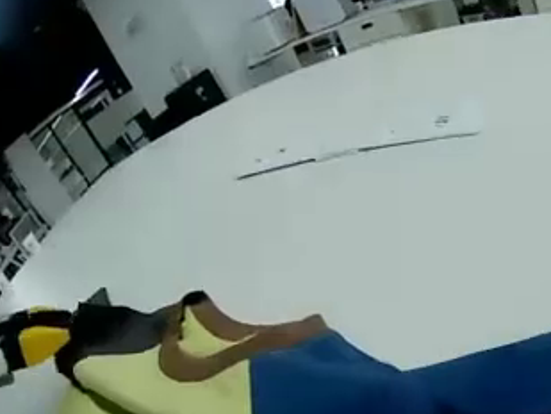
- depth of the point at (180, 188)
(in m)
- ~0.606m
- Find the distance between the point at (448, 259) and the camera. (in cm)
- ~18.5cm
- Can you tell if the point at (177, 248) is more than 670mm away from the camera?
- no
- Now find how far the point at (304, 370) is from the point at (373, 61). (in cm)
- ~68.8cm
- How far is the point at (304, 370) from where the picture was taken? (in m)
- ~0.142m
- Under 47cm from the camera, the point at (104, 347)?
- yes
